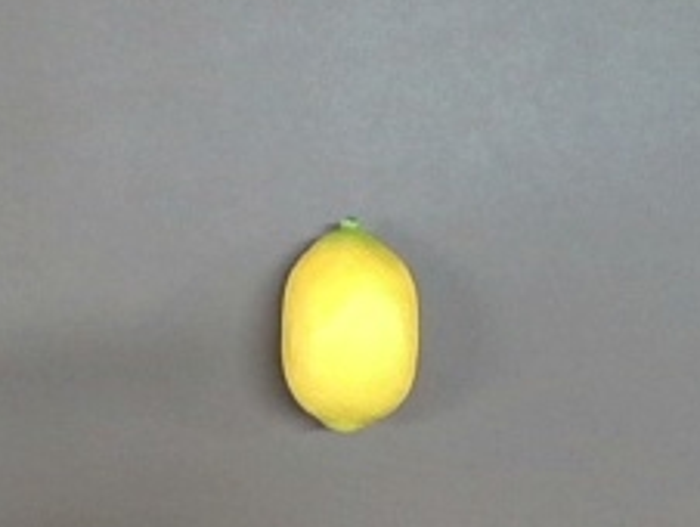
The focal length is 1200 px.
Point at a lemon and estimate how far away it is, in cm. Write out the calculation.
Position in the image: (351, 289)
Edge pixels: (350, 218), (350, 429)
Size in the image = 429 - 218 = 211 px
Physical size: about 9.1 cm
Depth = focal length * physical size / size in the image = 1200 * 9.1 / 211 = 51.8 cm
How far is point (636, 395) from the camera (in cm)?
56.0
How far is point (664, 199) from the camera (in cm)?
54.4
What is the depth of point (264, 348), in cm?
56.0
